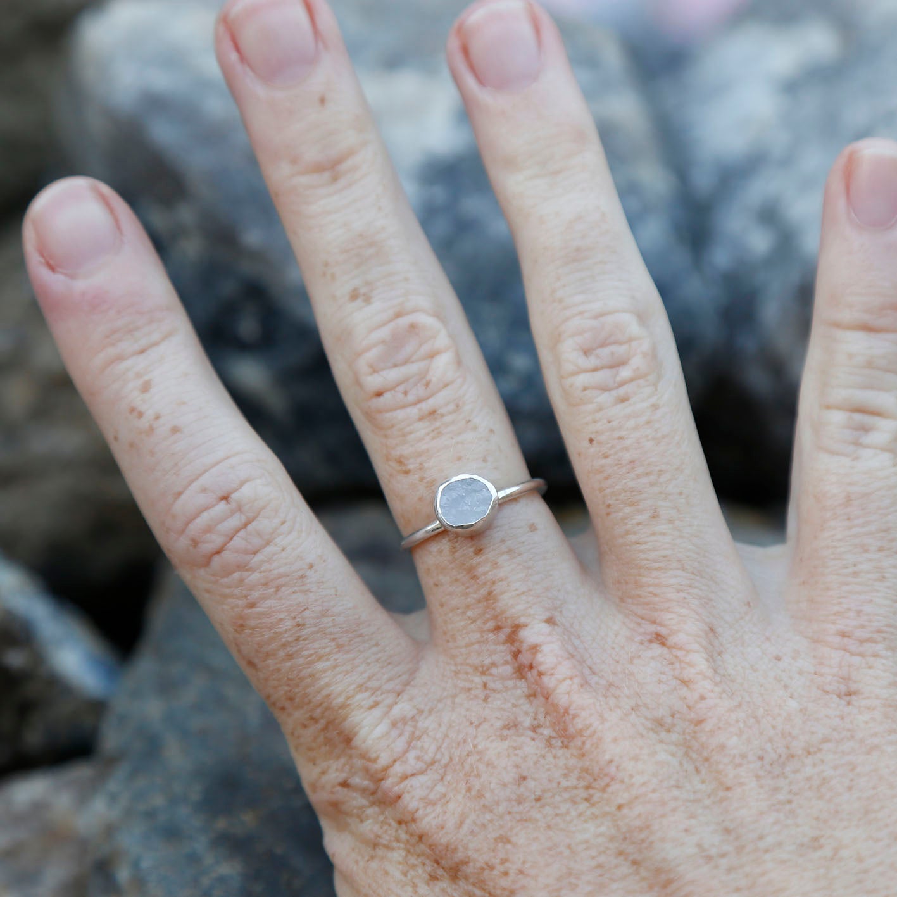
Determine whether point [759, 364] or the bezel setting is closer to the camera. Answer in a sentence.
Weighing point [759, 364] against the bezel setting for camera distance, the nearer is the bezel setting.
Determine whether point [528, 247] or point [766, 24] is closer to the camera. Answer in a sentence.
Weighing point [528, 247] against point [766, 24] for camera distance, the nearer is point [528, 247].
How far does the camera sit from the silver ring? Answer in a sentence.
The z-distance from the camera to the silver ring is 16.5 centimetres.
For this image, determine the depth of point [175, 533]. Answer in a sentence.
The camera's distance to point [175, 533] comes out to 16.9 centimetres.
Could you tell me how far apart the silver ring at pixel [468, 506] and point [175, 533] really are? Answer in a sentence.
The real-world distance between the silver ring at pixel [468, 506] and point [175, 533] is approximately 3.8 centimetres.
